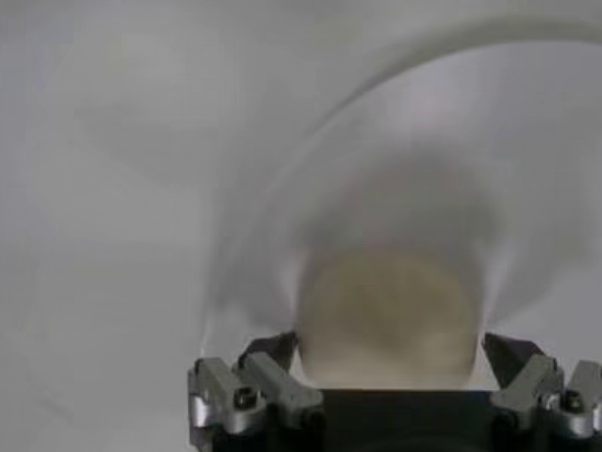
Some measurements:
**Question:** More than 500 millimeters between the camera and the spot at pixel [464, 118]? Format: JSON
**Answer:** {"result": false}

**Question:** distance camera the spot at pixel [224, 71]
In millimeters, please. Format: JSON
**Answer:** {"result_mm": 257}

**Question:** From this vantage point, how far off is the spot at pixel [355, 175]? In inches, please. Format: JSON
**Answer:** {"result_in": 9.0}

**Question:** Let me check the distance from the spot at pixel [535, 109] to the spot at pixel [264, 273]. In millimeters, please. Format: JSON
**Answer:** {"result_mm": 147}

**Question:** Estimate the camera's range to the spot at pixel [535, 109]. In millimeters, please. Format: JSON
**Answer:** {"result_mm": 221}

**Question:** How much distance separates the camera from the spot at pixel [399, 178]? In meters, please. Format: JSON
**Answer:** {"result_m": 0.231}

